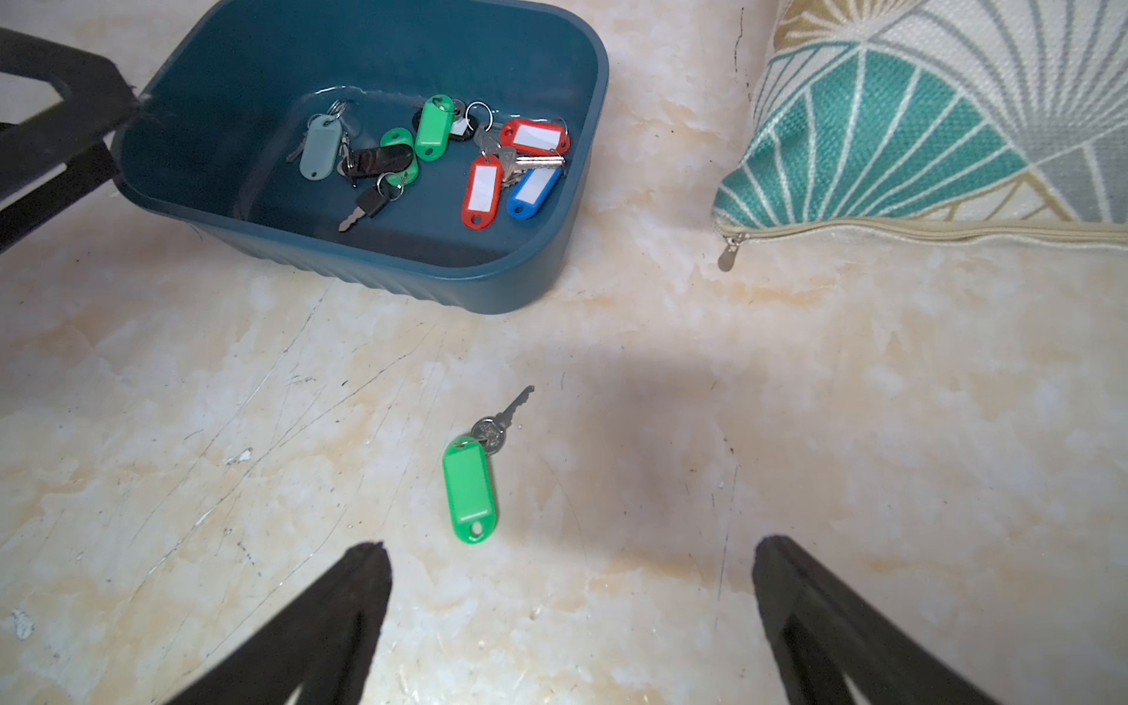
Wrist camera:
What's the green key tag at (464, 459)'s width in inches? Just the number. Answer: 0.9
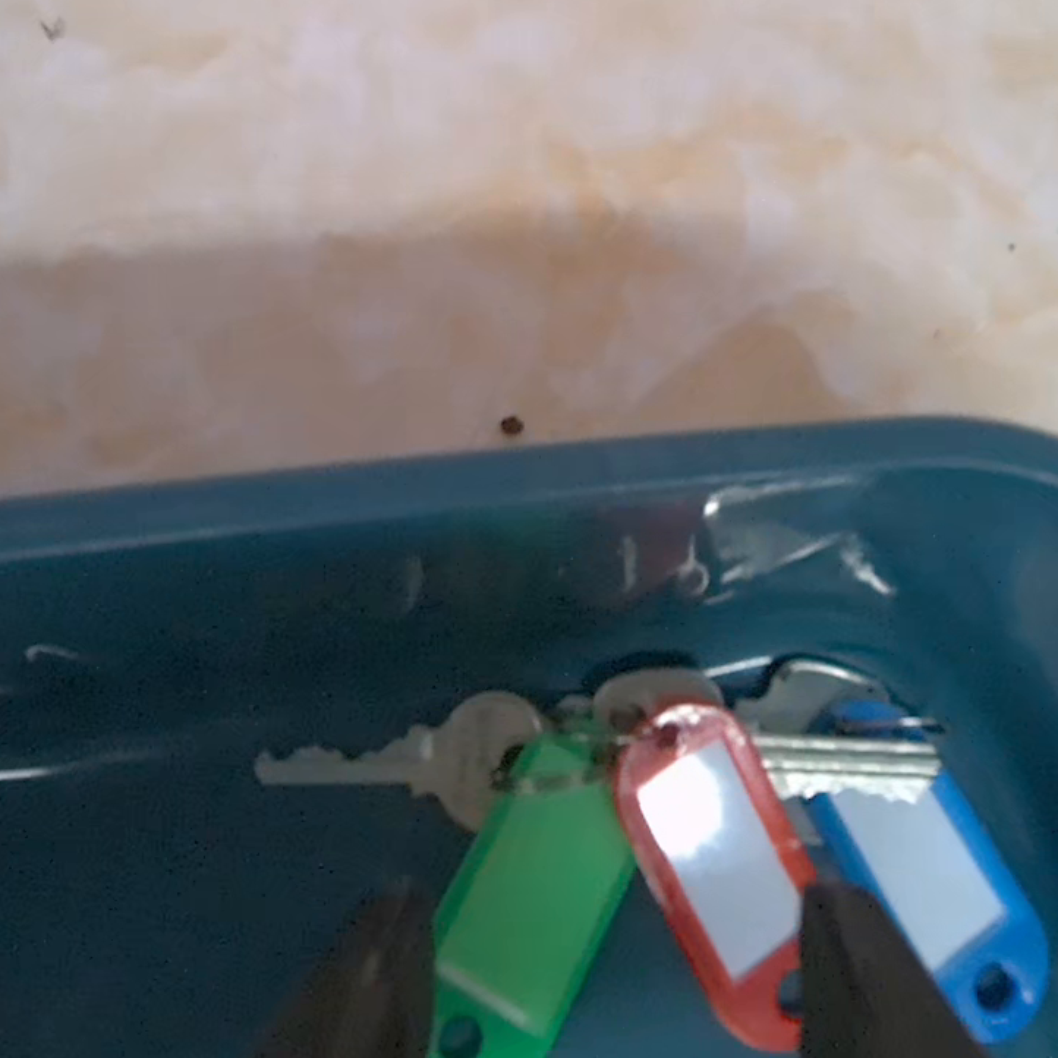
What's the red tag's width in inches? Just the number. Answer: 0.8
